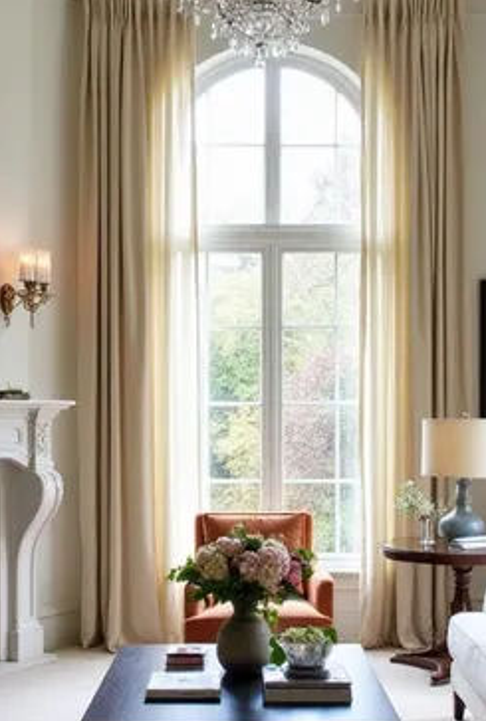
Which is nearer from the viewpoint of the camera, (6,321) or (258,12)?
(258,12)

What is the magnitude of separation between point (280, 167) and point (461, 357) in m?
1.60

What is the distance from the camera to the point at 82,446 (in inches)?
257

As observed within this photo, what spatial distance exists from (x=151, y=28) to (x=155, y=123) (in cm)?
56

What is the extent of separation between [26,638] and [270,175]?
3.05m

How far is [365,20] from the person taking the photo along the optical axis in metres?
6.58

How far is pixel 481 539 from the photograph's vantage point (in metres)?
5.76

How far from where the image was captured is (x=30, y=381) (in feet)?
20.9

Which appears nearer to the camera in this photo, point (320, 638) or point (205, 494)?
point (320, 638)

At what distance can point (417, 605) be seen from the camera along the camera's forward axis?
252 inches

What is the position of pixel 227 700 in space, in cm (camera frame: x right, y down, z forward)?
(-5, 116, 386)

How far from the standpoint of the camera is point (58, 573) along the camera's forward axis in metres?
6.56

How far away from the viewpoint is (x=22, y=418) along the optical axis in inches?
241

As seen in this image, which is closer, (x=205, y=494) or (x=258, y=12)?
(x=258, y=12)

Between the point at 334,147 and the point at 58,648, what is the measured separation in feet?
11.1

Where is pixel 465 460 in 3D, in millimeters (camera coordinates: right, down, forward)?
(1092, 492, 5542)

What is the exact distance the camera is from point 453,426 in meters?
5.56

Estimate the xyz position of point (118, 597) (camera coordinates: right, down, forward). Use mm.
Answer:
(-709, 1347, 6434)

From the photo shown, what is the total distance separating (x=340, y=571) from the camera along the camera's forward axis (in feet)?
21.9

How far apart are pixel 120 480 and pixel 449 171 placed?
2603 mm

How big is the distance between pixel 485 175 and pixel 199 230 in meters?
1.72
